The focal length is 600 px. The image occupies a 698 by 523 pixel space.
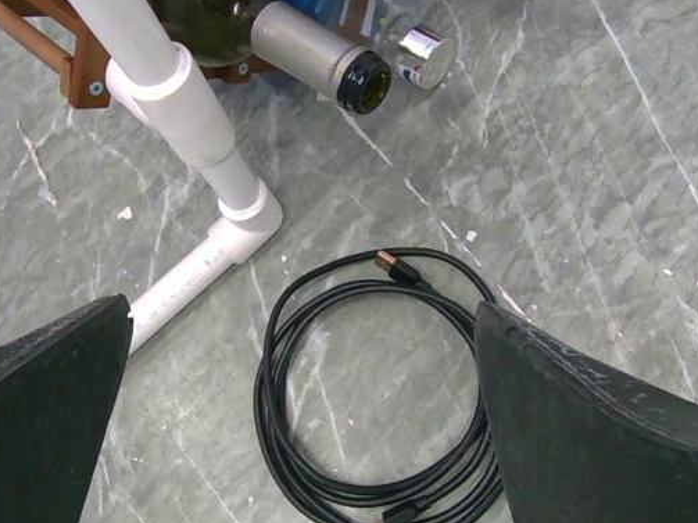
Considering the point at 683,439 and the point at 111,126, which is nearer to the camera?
the point at 683,439

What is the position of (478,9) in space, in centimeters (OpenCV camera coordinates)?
(10.0, -19.6, 46.1)

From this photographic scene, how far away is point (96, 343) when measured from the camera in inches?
4.96

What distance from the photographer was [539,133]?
41.6 cm

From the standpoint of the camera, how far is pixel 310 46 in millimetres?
273

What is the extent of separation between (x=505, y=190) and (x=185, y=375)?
0.816 feet

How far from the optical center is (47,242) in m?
0.459

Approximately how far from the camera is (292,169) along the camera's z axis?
0.442m

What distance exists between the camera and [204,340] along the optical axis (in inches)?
16.05

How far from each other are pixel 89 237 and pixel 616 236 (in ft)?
1.231

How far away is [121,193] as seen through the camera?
462 mm

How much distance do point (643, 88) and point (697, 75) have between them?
1.40 inches

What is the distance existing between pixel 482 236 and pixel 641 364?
0.120 metres

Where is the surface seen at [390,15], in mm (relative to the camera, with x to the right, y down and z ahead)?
(25, -149, 360)

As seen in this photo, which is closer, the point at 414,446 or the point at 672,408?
the point at 672,408

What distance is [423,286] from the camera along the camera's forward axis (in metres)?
0.385

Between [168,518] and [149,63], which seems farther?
[168,518]
